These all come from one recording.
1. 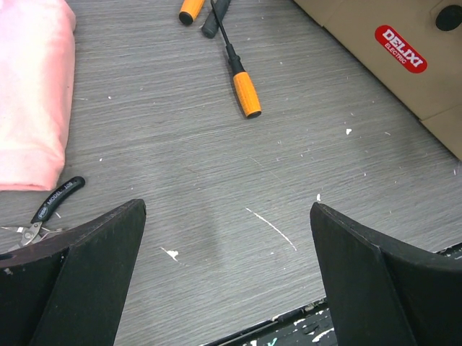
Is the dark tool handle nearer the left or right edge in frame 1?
Left

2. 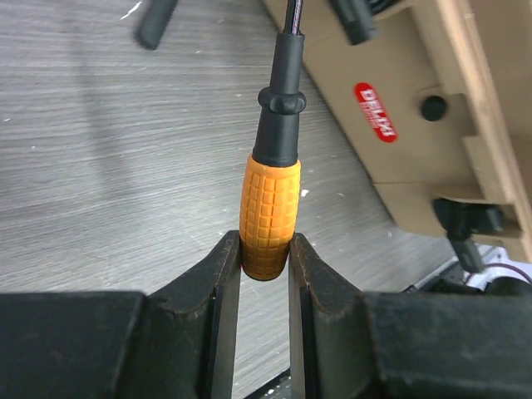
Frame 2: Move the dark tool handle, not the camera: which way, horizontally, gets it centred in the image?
Right

